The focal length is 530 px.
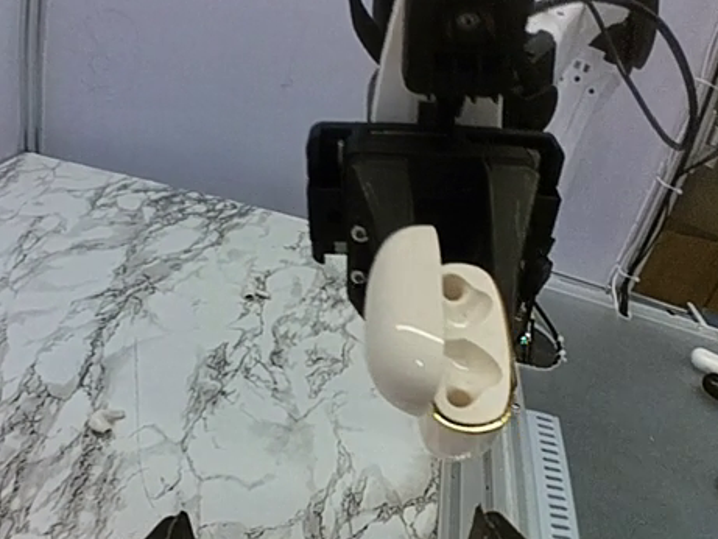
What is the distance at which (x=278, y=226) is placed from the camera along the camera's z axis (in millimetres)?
706

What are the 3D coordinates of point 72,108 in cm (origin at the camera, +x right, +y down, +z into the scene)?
(-47.8, -27.3, 76.4)

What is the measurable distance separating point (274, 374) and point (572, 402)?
0.32m

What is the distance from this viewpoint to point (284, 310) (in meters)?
0.55

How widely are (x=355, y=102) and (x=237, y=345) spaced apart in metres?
0.39

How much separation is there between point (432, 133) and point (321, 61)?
21.59 inches

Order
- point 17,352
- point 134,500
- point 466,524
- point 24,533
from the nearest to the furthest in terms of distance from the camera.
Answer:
1. point 24,533
2. point 134,500
3. point 466,524
4. point 17,352

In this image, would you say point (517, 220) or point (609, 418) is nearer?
point (517, 220)

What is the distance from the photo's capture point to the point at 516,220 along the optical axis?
168 mm

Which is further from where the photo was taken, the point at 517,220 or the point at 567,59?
the point at 567,59

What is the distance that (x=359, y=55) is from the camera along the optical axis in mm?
673

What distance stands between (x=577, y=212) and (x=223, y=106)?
1.785 ft

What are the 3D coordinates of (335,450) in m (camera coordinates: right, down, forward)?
(-0.018, 0.145, 0.405)

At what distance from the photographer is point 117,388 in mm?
401

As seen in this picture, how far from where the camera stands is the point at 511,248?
0.16 metres

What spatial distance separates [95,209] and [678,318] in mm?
904

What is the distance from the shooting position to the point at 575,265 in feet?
2.53

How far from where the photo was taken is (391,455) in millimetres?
413

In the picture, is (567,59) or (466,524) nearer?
(567,59)

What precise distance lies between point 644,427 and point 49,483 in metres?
0.58

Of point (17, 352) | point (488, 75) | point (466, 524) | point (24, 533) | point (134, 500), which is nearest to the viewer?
point (488, 75)

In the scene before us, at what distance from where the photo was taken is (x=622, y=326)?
694 mm

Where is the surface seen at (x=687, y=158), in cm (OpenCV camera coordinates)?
(47.3, -15.8, 64.5)
